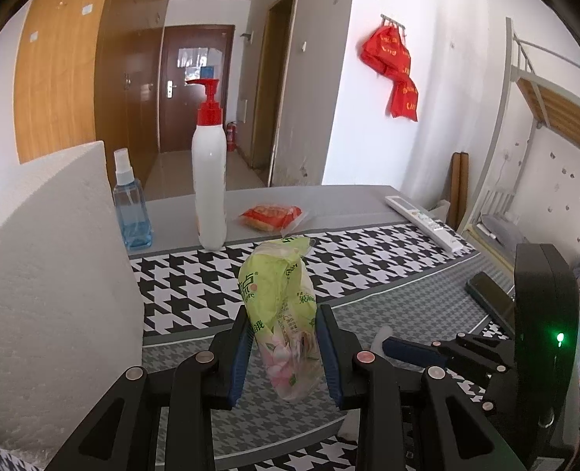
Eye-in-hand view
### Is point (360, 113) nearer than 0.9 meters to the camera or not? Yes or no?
no

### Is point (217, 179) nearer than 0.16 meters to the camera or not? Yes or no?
no

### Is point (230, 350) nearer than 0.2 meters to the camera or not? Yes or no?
yes

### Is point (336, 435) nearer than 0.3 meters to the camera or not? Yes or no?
yes

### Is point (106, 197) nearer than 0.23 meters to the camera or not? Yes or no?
yes

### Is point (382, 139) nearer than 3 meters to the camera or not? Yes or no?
yes

